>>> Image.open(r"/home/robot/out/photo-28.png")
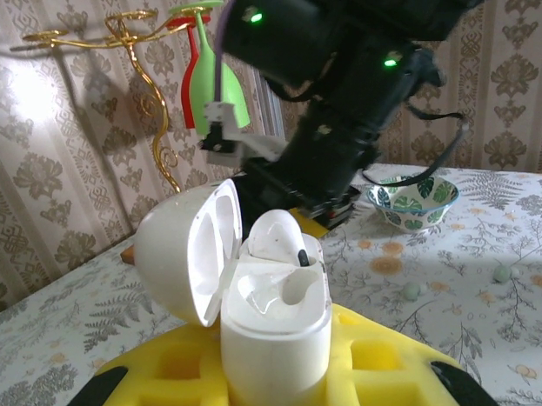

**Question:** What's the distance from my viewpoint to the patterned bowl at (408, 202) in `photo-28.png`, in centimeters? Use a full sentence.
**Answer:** The picture puts the patterned bowl at (408, 202) in `photo-28.png` at a depth of 53.1 cm.

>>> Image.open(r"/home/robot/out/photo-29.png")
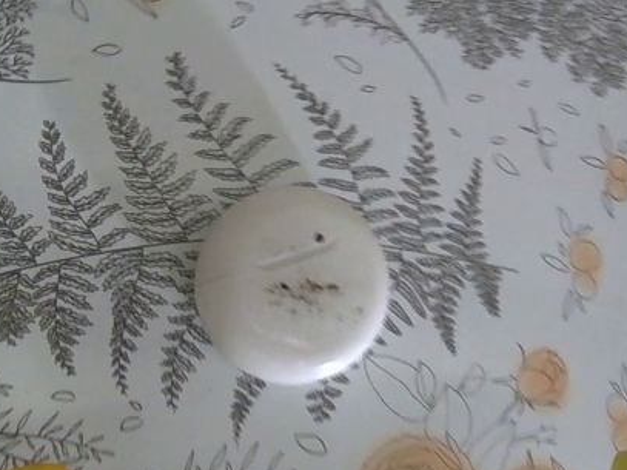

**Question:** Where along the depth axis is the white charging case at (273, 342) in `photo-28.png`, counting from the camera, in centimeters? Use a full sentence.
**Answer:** The white charging case at (273, 342) in `photo-28.png` sits 5.2 cm from the camera.

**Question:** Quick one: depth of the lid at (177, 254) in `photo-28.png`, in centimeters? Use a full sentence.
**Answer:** Seen from the camera, the lid at (177, 254) in `photo-28.png` lies at a depth of 5.7 cm.

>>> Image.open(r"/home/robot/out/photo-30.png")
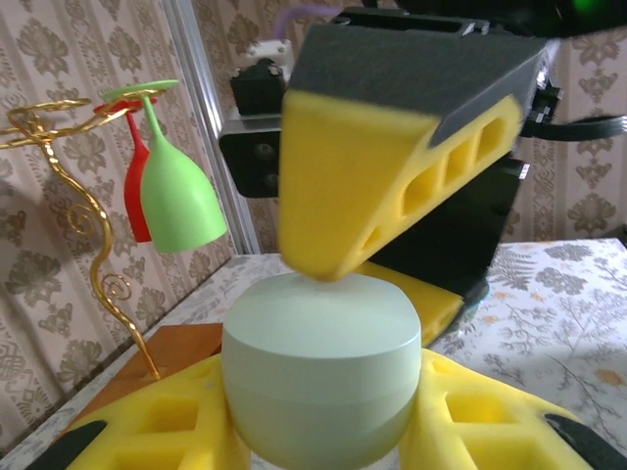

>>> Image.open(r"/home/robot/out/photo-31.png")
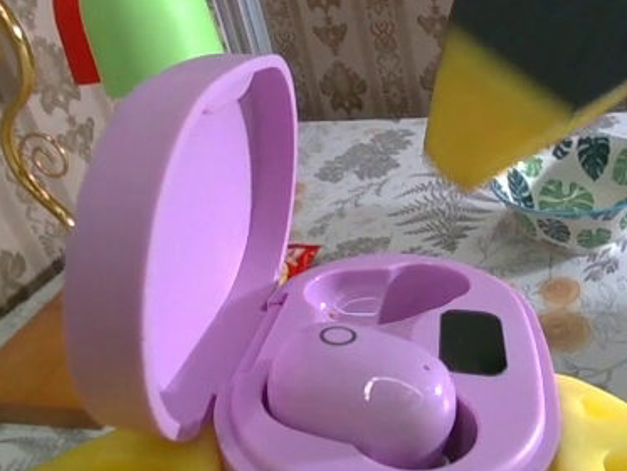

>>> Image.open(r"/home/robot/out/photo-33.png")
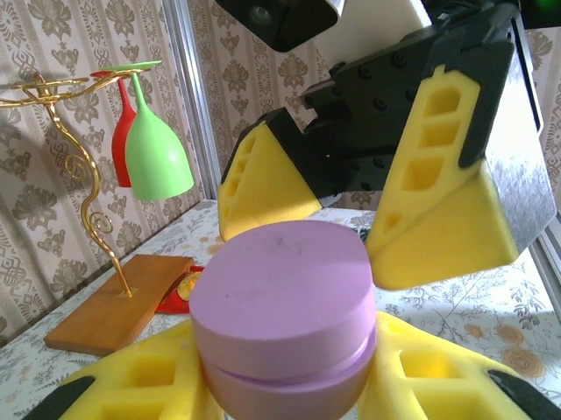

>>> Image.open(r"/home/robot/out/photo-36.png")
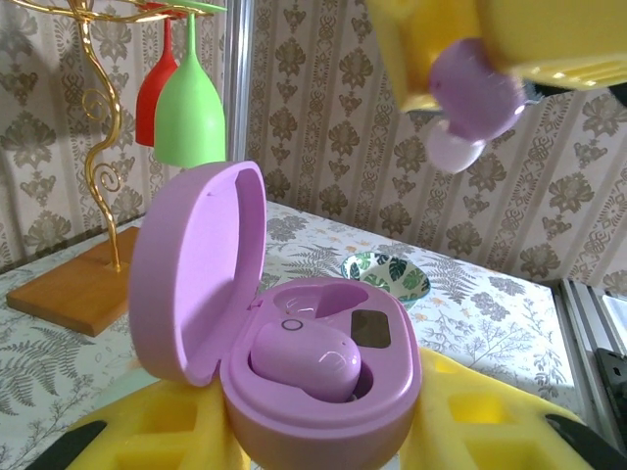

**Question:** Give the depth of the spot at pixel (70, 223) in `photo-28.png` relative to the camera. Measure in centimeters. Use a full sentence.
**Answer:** The distance from the camera to the spot at pixel (70, 223) in `photo-28.png` is 56.4 cm.

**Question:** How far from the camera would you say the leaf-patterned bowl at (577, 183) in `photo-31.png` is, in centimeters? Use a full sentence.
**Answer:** The distance from the camera to the leaf-patterned bowl at (577, 183) in `photo-31.png` is 49.8 cm.

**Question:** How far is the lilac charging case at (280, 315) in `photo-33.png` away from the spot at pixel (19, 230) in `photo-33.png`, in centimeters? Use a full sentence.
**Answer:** Taking depth into account, the lilac charging case at (280, 315) in `photo-33.png` and the spot at pixel (19, 230) in `photo-33.png` are 60.1 cm apart.

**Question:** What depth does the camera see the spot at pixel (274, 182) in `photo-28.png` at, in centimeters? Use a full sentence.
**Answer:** From where the picture was taken, the spot at pixel (274, 182) in `photo-28.png` is about 22.6 cm away.

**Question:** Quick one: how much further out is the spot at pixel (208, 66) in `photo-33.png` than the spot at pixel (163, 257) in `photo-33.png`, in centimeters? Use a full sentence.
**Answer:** Along the depth axis, the spot at pixel (208, 66) in `photo-33.png` lies beyond the spot at pixel (163, 257) in `photo-33.png` by 18.0 cm.

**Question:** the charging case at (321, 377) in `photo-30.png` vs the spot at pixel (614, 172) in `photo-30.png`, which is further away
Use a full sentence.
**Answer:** For the charging case at (321, 377) in `photo-30.png` versus the spot at pixel (614, 172) in `photo-30.png`, the deeper object is the spot at pixel (614, 172) in `photo-30.png`.

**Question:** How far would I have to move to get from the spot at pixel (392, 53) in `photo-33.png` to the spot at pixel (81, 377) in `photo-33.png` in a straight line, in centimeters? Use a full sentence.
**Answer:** The distance from the spot at pixel (392, 53) in `photo-33.png` to the spot at pixel (81, 377) in `photo-33.png` is 13.8 cm.

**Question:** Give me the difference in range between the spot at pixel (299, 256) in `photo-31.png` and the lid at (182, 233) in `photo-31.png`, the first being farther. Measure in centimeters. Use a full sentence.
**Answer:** Measured from the camera, the spot at pixel (299, 256) in `photo-31.png` sits behind the lid at (182, 233) in `photo-31.png` by 44.0 cm.

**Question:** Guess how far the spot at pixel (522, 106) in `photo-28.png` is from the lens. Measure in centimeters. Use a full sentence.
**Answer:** Seen from the camera, the spot at pixel (522, 106) in `photo-28.png` lies at a depth of 60.1 cm.

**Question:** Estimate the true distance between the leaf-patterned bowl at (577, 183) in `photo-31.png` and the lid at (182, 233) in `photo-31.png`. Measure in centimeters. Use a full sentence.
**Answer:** A string stretched from the leaf-patterned bowl at (577, 183) in `photo-31.png` to the lid at (182, 233) in `photo-31.png` would measure 47.3 cm.

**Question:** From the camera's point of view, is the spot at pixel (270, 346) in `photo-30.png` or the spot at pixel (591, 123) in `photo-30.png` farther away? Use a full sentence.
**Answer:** In terms of distance to the camera, between the spot at pixel (591, 123) in `photo-30.png` and the spot at pixel (270, 346) in `photo-30.png` the larger belongs to the spot at pixel (591, 123) in `photo-30.png`.

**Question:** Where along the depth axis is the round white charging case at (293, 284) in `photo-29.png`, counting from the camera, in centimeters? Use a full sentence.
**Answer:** Relative to the camera, the round white charging case at (293, 284) in `photo-29.png` sits at a depth of 14.2 cm.

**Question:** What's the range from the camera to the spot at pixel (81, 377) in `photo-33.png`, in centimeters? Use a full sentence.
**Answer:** The depth at the spot at pixel (81, 377) in `photo-33.png` is 6.1 cm.

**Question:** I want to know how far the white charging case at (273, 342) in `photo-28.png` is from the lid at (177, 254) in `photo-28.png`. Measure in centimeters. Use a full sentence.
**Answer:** Measured in 3D, the distance from the white charging case at (273, 342) in `photo-28.png` to the lid at (177, 254) in `photo-28.png` is 2.1 cm.

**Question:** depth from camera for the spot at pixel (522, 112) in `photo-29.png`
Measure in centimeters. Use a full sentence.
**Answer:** From the lens, the spot at pixel (522, 112) in `photo-29.png` is about 20.1 cm away.

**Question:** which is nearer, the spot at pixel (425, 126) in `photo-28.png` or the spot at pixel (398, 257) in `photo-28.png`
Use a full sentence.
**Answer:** Between the spot at pixel (425, 126) in `photo-28.png` and the spot at pixel (398, 257) in `photo-28.png`, the lens is nearest to the spot at pixel (398, 257) in `photo-28.png`.

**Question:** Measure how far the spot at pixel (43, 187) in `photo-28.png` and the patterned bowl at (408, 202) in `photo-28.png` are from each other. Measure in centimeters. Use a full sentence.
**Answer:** The direct distance between the spot at pixel (43, 187) in `photo-28.png` and the patterned bowl at (408, 202) in `photo-28.png` works out to 57.3 cm.

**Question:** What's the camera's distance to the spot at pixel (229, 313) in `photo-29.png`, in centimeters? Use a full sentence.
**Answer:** The distance between the lens and the spot at pixel (229, 313) in `photo-29.png` is 13.8 cm.

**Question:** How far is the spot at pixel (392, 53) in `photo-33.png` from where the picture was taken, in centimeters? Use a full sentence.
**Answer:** In camera coordinates, the spot at pixel (392, 53) in `photo-33.png` has a depth of 13.0 cm.

